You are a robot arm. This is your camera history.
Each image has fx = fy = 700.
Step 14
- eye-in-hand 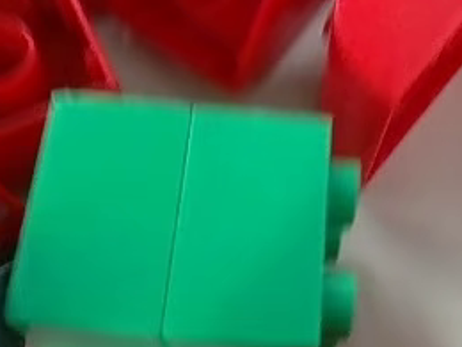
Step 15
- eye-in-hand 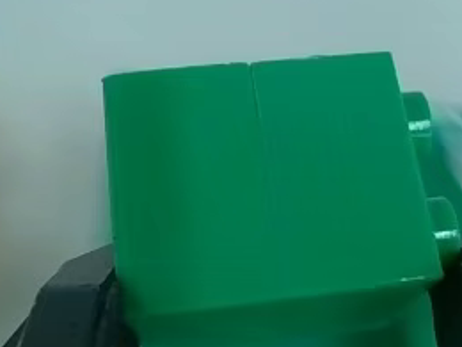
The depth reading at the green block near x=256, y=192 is nine centimetres.
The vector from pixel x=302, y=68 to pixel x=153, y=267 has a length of three centimetres.
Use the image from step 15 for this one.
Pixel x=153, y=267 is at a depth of eight centimetres.
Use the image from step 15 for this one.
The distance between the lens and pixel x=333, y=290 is eight centimetres.
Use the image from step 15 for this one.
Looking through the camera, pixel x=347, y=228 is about nine centimetres away.
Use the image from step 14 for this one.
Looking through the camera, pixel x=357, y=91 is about ten centimetres away.
